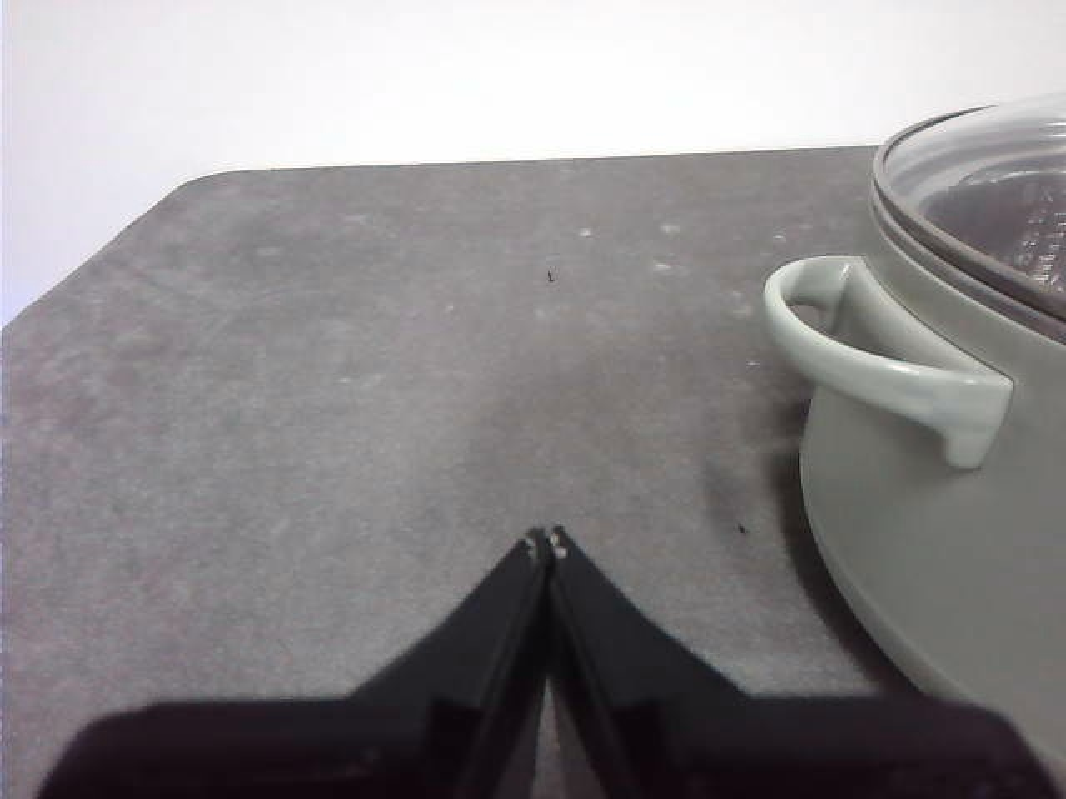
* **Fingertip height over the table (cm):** 11.6
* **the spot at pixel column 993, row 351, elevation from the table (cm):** 12.3
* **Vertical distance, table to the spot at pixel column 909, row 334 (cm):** 11.7
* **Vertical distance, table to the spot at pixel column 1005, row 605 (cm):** 6.3
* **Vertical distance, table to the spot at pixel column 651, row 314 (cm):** 0.0
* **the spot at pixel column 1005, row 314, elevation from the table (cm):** 13.1
